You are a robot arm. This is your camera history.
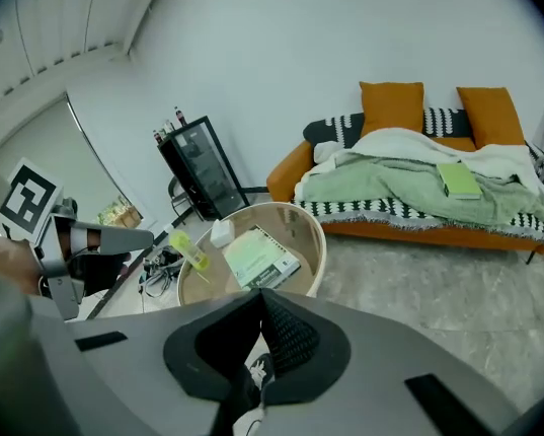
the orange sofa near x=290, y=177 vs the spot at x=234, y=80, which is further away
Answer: the spot at x=234, y=80
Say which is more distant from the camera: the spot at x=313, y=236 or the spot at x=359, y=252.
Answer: the spot at x=359, y=252
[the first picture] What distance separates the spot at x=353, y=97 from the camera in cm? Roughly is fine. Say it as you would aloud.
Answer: eighty centimetres
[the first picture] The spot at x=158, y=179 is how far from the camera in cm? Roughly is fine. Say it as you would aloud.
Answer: one hundred eighty-five centimetres
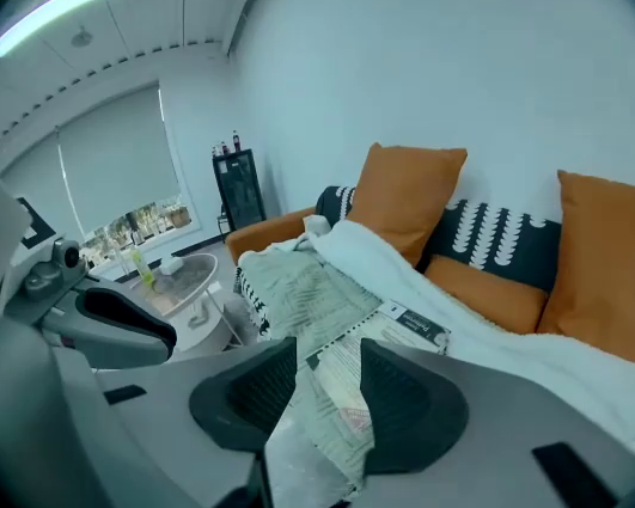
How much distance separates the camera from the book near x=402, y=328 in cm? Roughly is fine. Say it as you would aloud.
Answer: thirty-five centimetres
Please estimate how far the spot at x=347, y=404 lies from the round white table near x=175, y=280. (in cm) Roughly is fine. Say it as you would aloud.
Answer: ninety-six centimetres
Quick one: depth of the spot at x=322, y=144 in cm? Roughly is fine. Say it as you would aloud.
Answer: one hundred centimetres
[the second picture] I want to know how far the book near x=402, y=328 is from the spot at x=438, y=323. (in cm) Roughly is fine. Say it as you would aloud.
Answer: ten centimetres
